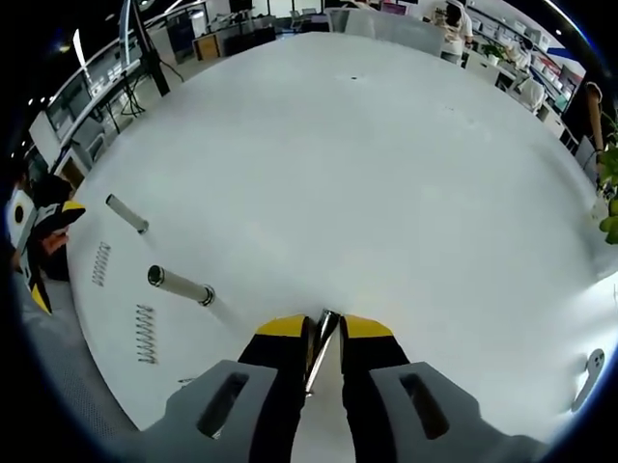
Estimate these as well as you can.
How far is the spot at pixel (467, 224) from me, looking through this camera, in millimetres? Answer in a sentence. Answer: The range from the camera to the spot at pixel (467, 224) is 152 millimetres.
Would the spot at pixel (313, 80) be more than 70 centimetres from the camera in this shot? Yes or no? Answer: No.
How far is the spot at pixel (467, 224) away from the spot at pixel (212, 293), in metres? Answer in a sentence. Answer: The estimated distance from the spot at pixel (212, 293) to the spot at pixel (467, 224) is 0.222 metres.
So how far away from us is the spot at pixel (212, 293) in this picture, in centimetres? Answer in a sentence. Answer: Along the camera's viewing axis, the spot at pixel (212, 293) is 13.2 centimetres out.
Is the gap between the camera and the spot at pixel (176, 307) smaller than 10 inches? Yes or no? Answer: Yes.
